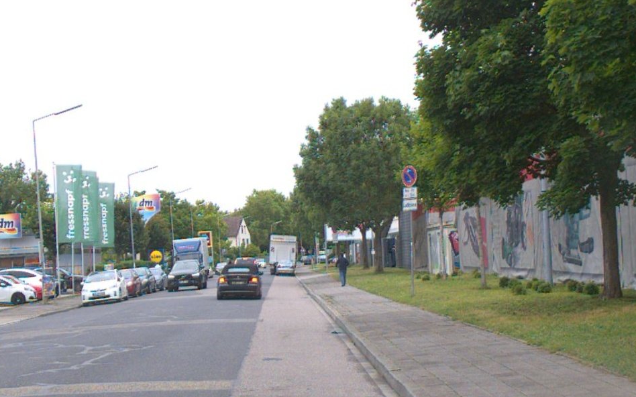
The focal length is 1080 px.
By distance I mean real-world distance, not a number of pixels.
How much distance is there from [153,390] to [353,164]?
5095 centimetres

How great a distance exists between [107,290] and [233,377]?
35.9 m

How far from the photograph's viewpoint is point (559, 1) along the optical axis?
13.2 metres

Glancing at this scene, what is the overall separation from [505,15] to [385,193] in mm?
55924

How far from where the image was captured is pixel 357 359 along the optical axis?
16680 millimetres

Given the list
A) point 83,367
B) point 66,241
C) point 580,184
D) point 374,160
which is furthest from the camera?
point 374,160

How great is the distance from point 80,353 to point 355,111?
47.8 m

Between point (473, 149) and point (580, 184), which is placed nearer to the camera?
point (580, 184)

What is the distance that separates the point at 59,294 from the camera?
2235 inches

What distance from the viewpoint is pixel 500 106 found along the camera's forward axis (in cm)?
2014

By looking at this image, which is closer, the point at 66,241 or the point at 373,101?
the point at 66,241

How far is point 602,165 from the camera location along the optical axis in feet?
67.4

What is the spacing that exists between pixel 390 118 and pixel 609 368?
176 ft

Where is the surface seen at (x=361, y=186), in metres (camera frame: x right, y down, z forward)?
(3.04, -0.81, 75.25)

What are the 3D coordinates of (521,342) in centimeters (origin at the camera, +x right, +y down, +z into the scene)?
(294, 199, 1569)

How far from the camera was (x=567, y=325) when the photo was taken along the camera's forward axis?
1695 cm

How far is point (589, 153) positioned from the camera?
19.1 meters

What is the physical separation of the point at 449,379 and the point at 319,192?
173 ft

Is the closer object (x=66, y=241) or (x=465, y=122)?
(x=465, y=122)

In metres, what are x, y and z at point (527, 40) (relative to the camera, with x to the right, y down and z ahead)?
(3.83, -2.74, 20.07)

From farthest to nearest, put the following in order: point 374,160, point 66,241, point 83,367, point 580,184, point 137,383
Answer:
point 374,160, point 66,241, point 580,184, point 83,367, point 137,383

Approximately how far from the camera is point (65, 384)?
44.8 feet

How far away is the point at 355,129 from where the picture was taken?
64.1 meters
